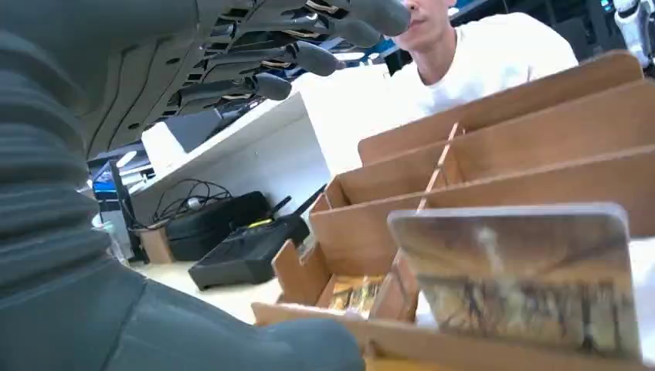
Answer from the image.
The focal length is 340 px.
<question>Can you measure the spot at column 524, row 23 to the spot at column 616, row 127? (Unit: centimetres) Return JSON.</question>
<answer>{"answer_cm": 65.8}</answer>
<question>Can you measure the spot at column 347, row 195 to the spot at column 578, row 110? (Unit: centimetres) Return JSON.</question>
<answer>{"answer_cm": 16.2}</answer>
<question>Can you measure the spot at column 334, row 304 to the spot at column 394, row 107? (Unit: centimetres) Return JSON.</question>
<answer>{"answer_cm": 41.5}</answer>
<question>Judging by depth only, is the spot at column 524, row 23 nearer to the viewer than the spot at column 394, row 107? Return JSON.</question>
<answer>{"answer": false}</answer>
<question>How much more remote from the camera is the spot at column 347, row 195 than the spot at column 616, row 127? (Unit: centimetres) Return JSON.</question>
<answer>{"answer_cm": 11.5}</answer>
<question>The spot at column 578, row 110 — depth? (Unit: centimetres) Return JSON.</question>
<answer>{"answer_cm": 17.0}</answer>
